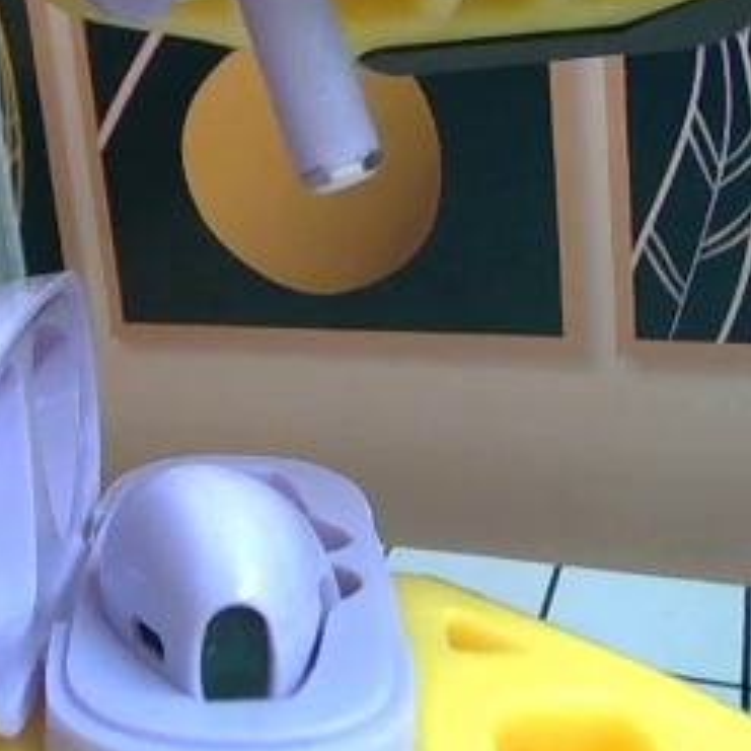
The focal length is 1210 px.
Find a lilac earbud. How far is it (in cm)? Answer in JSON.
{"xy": [214, 576], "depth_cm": 6.9}
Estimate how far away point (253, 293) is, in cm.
81.8
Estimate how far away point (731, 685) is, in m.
0.563
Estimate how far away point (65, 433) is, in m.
0.083
